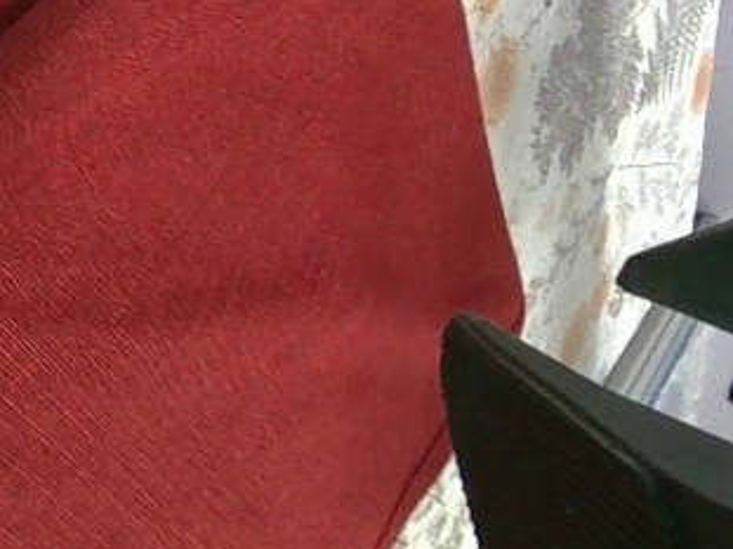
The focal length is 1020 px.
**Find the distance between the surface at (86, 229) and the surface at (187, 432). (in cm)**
6.8 centimeters

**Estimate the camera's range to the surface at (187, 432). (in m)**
Roughly 0.236 meters from the viewpoint.

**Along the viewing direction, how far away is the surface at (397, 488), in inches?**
Depth: 13.8 inches.

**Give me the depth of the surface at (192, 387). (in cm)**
The depth is 23.2 centimeters.

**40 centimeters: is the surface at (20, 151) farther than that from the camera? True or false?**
False.

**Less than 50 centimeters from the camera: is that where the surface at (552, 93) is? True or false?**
True.

